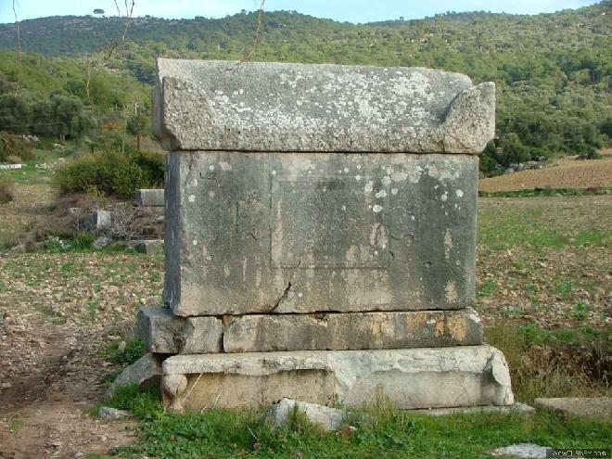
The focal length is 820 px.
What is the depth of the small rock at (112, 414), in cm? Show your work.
Edges: (98, 410), (130, 415)
Physical size ≈ 21.5 cm
Apparent size = √((130 - 98)² + (415 - 410)²) = 32 px
Depth = focal length · physical size / apparent size = 820 · 21.5 / 32 = 550.9 cm
